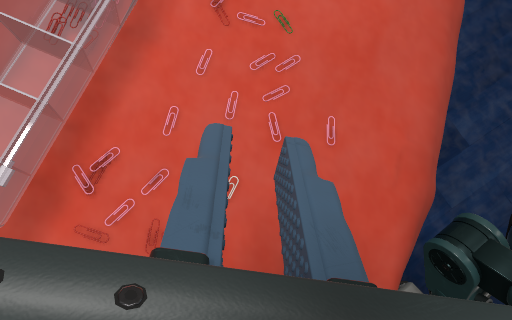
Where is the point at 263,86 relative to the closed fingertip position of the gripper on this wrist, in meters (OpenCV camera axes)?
(0.008, -0.063, 0.188)

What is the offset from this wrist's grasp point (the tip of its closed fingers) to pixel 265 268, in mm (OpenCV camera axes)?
(8, 90, 148)

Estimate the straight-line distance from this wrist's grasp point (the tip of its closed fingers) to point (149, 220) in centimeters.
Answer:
17.6

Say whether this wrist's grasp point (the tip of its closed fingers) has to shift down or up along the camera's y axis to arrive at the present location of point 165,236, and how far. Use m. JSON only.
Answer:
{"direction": "down", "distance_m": 0.021}

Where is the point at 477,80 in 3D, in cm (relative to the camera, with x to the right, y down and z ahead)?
(75.3, -27.0, 127.5)

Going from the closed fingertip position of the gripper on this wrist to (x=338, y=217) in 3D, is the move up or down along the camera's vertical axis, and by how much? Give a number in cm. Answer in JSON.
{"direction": "down", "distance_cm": 2.0}

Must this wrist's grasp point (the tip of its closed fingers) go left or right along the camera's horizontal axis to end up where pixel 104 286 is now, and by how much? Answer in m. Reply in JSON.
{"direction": "left", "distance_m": 0.022}

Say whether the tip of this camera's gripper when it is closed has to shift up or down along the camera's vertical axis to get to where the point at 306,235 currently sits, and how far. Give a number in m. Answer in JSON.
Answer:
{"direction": "down", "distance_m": 0.023}

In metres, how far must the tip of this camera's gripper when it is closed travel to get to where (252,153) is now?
0.171

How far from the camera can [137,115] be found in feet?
1.045

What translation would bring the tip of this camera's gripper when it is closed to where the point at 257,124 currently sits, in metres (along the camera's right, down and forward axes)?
(0.002, -0.028, 0.178)

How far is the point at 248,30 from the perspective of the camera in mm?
353

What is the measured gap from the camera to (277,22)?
35.9 cm

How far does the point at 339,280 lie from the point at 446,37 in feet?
1.265

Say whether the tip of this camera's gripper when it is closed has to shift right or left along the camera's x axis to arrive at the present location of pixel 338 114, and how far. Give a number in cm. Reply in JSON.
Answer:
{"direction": "right", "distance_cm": 7.6}

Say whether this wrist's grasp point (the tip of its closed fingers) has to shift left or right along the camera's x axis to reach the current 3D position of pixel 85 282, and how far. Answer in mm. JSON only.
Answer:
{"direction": "left", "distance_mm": 25}

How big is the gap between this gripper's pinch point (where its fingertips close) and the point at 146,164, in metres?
0.180

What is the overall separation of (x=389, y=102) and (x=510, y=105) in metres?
1.180

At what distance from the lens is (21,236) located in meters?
0.283

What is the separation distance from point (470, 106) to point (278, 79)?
3.745 ft
